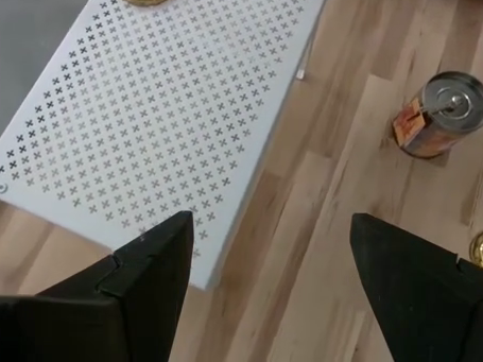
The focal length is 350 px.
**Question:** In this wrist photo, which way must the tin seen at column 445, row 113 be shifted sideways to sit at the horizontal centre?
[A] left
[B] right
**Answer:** [A] left

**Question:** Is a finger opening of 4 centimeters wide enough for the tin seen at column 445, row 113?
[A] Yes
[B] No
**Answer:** [B] No

